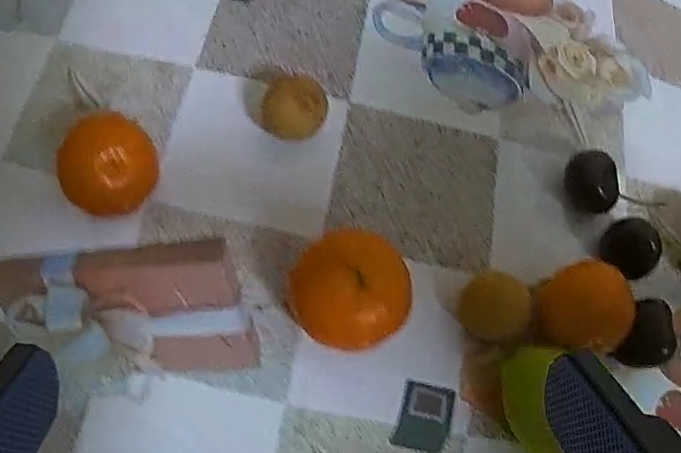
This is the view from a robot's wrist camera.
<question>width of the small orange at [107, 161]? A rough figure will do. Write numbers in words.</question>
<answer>four centimetres</answer>
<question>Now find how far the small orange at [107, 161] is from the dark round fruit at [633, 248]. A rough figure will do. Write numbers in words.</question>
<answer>twenty centimetres</answer>
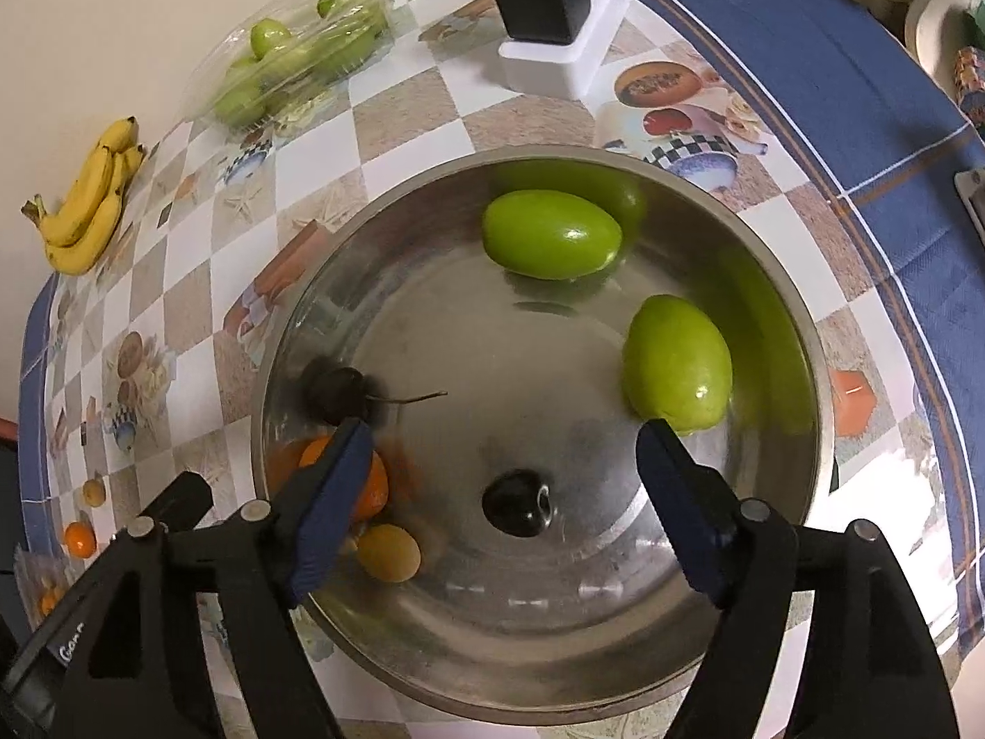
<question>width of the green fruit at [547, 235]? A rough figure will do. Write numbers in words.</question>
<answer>four centimetres</answer>
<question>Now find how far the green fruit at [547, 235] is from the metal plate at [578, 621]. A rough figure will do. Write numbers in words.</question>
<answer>sixteen centimetres</answer>
